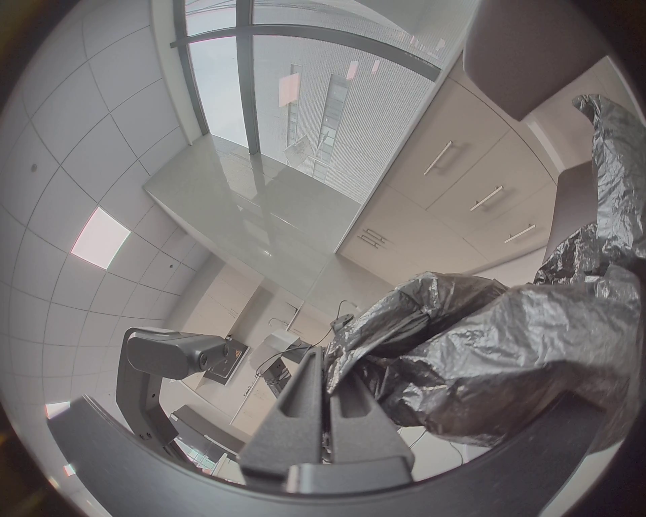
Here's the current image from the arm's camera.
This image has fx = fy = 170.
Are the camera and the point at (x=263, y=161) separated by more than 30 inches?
yes

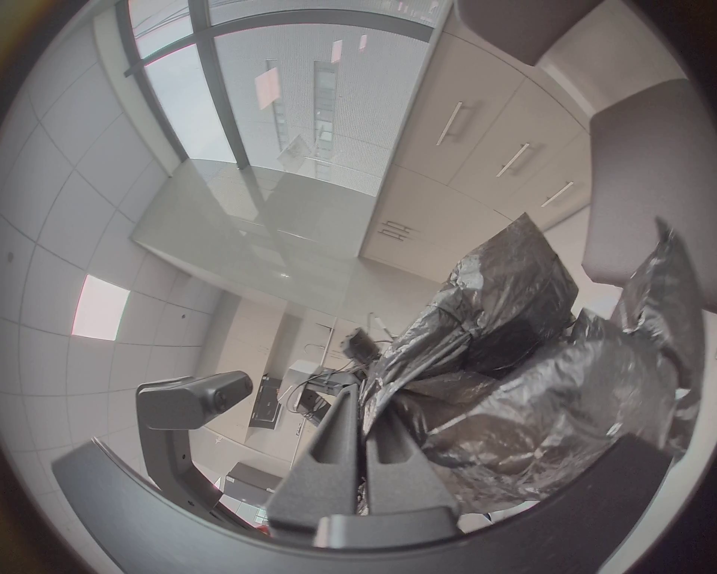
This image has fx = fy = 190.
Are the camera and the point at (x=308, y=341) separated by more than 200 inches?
no

